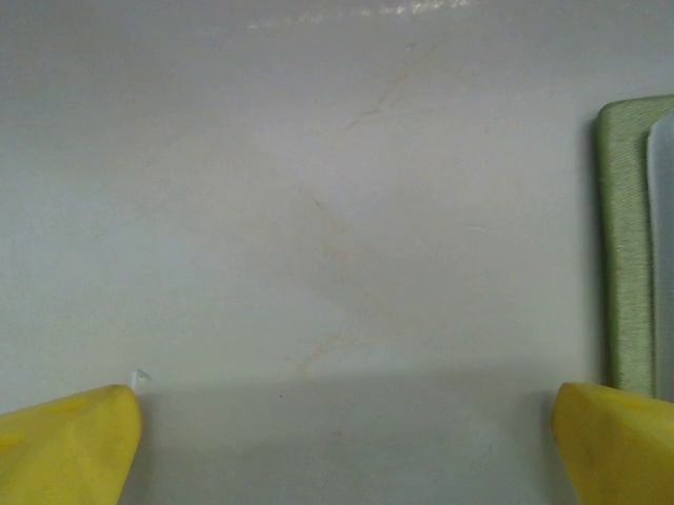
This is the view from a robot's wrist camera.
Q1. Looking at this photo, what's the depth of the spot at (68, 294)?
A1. 10.1 cm

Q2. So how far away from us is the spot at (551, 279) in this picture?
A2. 9.7 cm

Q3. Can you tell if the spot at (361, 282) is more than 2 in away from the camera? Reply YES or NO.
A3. YES

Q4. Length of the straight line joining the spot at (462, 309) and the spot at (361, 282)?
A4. 2.5 cm

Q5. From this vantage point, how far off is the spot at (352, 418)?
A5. 10.1 cm

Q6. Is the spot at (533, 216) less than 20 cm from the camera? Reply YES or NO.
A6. YES

